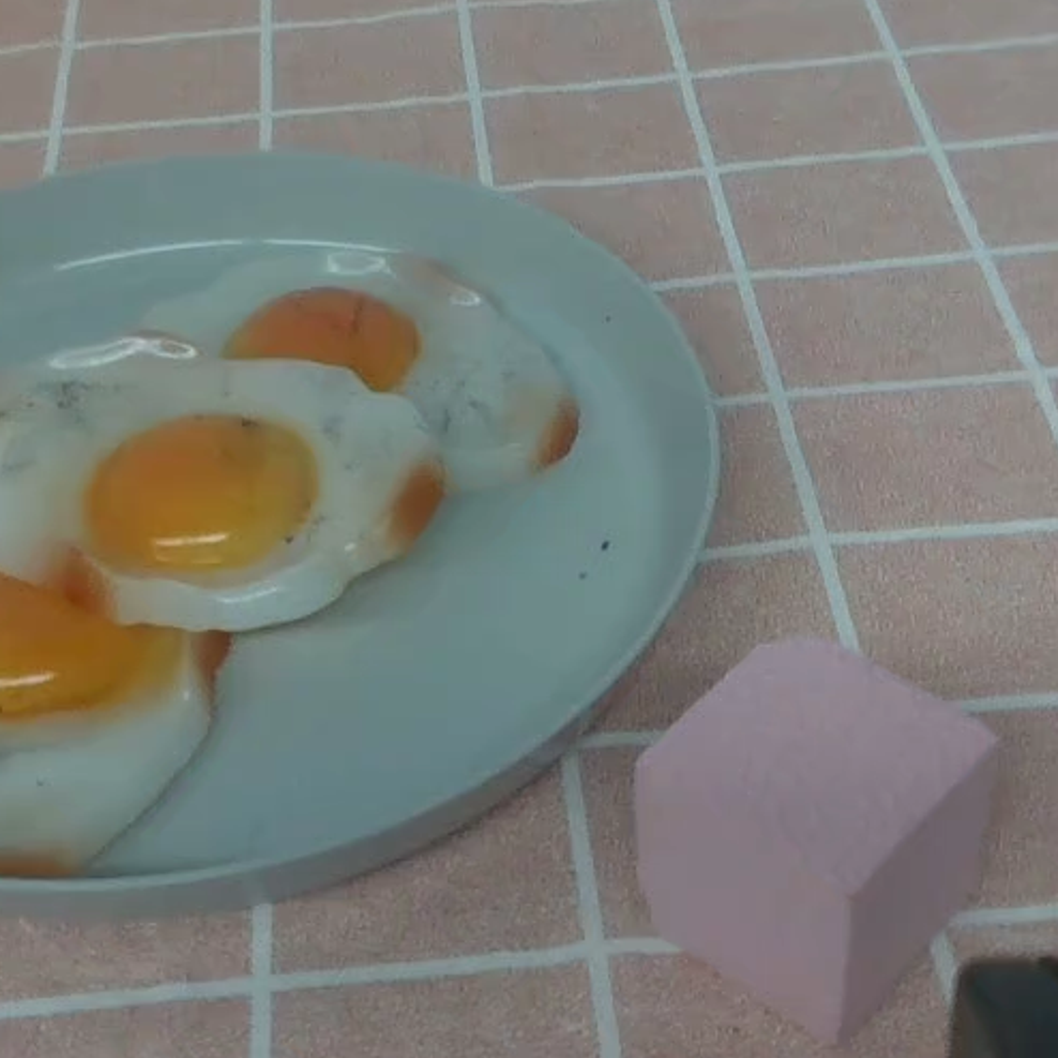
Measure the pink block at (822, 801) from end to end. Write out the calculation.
Real span ≈ 4.7 cm
Edges: (712, 968), (902, 680)
Apparent span = √((902 - 712)² + (968 - 680)²) = 345 px
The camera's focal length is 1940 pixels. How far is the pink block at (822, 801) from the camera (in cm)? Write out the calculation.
Distance = focal length × real span / apparent span = 1940 × 4.7 / 345 = 26.4 cm
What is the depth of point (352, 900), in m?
0.285
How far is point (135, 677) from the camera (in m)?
0.307
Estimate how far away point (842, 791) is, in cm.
24.9
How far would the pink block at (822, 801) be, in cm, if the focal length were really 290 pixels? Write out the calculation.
Distance = focal length × real span / apparent span = 290 × 4.7 / 345 = 4.0 cm
